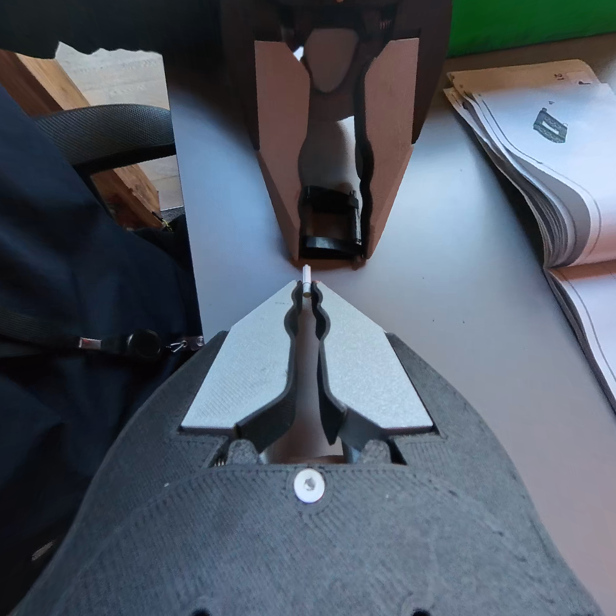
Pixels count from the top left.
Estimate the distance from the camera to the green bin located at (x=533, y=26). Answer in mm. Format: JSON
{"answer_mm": 223}
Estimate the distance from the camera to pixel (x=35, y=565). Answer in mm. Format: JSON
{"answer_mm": 212}
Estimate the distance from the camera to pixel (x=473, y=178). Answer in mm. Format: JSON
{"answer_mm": 193}
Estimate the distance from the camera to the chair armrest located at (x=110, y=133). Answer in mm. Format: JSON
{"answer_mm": 302}
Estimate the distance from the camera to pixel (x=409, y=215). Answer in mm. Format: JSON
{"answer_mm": 183}
